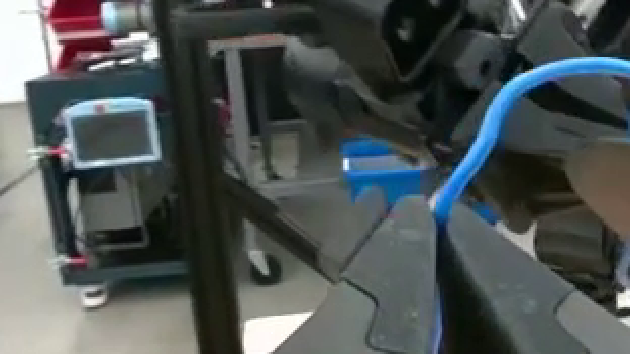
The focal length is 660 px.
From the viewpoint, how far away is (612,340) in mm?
62

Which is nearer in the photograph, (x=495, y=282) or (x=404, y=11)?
(x=495, y=282)

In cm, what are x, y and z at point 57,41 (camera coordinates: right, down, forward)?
(-152.4, -81.4, 397.5)

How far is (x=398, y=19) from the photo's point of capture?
0.711 feet

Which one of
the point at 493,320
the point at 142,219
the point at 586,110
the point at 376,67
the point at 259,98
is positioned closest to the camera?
the point at 493,320

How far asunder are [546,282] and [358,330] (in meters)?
0.024

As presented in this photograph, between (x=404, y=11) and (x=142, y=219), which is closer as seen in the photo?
(x=404, y=11)

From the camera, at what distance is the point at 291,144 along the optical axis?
3.407m

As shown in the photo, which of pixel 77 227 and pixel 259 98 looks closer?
pixel 77 227

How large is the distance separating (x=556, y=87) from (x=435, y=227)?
146 mm

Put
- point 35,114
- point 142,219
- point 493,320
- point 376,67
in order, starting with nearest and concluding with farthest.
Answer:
point 493,320 < point 376,67 < point 35,114 < point 142,219

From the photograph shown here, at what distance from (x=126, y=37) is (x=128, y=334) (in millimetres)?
1028

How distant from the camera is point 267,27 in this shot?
272mm

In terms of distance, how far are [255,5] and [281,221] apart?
32.2 centimetres

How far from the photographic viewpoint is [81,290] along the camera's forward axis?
2668 mm

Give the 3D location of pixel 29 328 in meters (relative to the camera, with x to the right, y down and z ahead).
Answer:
(-0.990, 0.521, 2.431)

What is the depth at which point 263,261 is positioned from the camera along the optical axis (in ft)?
8.443

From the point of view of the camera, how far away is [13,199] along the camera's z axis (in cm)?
388.1

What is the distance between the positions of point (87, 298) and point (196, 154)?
2.188 metres

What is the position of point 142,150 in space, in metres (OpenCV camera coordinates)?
(-0.584, -0.095, 2.298)

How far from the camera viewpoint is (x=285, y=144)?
342.8cm

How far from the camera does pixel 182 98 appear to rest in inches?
21.15

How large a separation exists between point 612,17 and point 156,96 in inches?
83.52
